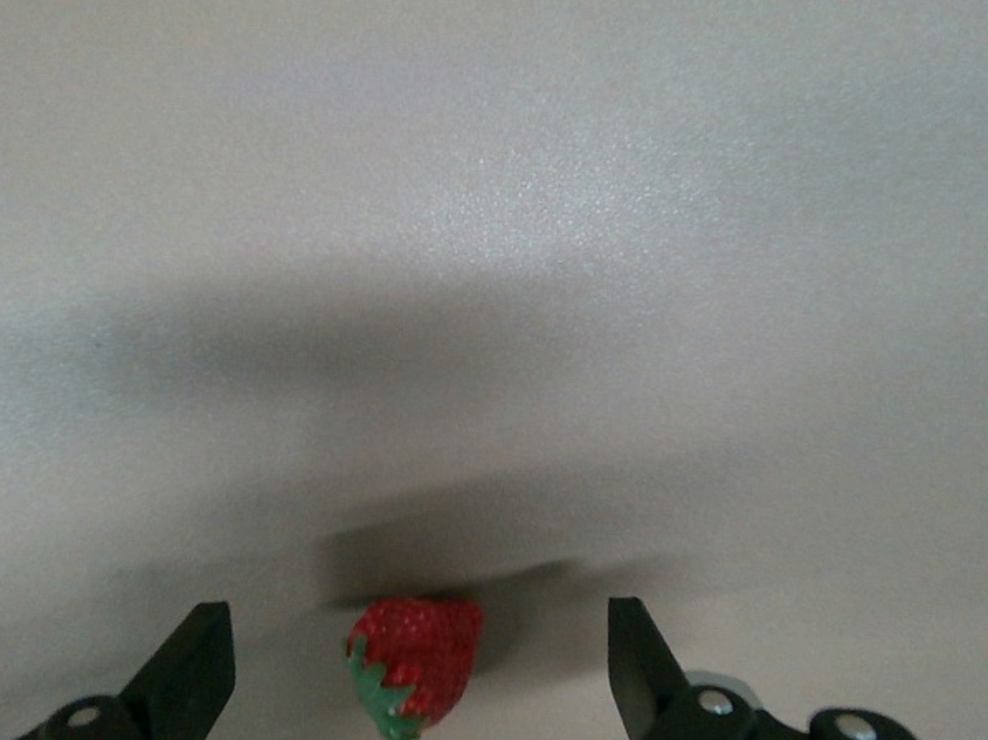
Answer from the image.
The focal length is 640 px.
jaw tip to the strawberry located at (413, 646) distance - 1.3 cm
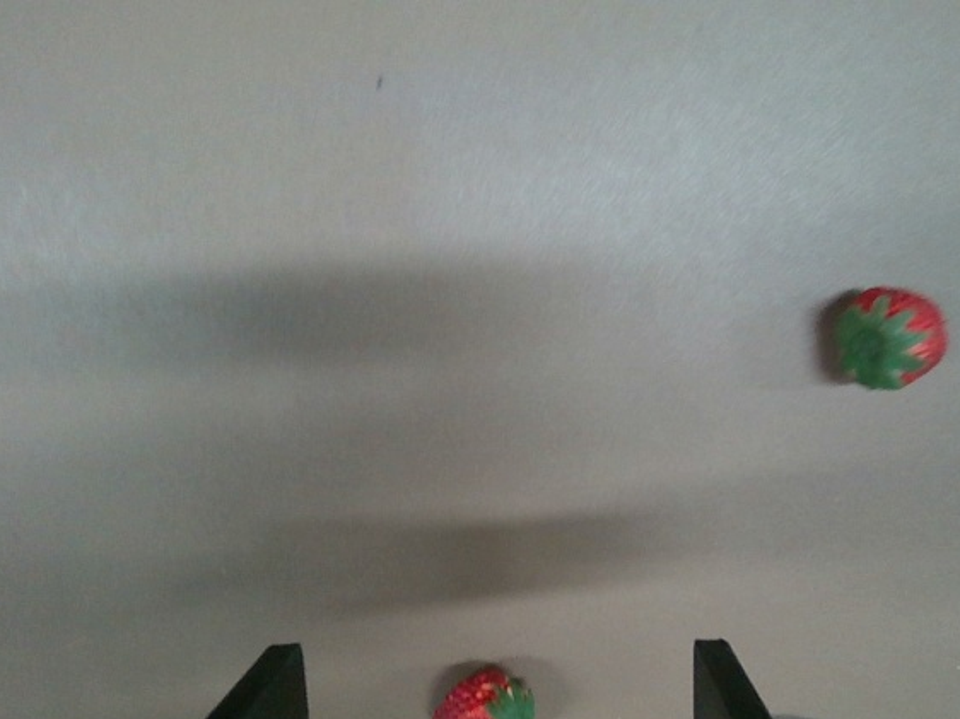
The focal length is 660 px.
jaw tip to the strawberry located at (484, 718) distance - 8.7 cm
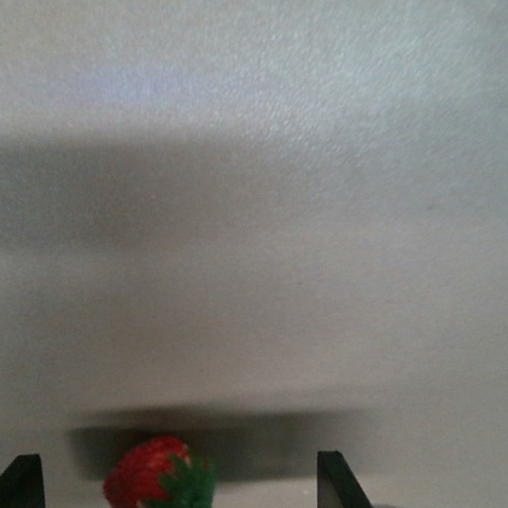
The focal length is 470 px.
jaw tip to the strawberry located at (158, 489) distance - 2.4 cm
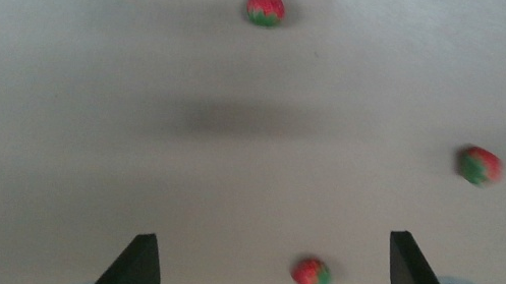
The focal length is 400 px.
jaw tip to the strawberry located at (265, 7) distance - 20.1 cm
